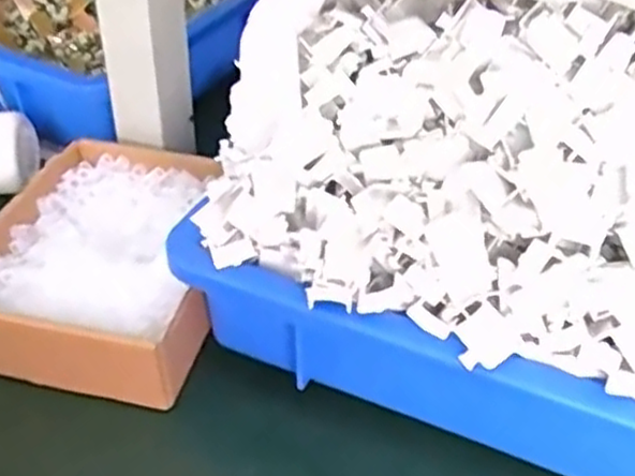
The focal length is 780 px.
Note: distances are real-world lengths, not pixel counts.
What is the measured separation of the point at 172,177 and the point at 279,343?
16.7 cm

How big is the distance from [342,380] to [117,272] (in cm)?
15.2

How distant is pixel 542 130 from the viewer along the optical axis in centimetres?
34.6

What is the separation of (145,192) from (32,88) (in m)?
0.147

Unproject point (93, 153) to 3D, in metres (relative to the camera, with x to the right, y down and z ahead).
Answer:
(-0.153, -0.057, 0.530)

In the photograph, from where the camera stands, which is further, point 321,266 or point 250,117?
point 250,117

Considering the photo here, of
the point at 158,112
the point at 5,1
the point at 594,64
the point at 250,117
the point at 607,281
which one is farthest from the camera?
the point at 5,1

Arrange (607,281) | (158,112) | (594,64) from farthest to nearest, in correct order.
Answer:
(158,112), (594,64), (607,281)

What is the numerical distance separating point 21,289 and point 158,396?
0.102 m

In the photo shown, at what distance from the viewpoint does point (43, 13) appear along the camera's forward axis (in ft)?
2.402

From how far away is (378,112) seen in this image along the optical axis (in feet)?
1.324

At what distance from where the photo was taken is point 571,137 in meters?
0.351

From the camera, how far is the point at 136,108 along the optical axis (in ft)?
1.723

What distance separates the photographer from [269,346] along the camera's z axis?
41.8 centimetres

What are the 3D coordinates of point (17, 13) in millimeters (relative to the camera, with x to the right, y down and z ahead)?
(-277, -207, 717)

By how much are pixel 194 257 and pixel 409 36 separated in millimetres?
164

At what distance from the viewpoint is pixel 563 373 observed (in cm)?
33.9

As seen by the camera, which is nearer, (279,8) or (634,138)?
(634,138)

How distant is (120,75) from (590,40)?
301 millimetres

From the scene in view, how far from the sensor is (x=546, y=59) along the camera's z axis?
38.4cm

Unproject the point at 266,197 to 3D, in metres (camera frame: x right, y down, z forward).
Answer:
(-0.026, -0.020, 0.394)

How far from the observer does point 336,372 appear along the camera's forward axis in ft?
1.324

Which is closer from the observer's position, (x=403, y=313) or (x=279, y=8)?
(x=403, y=313)
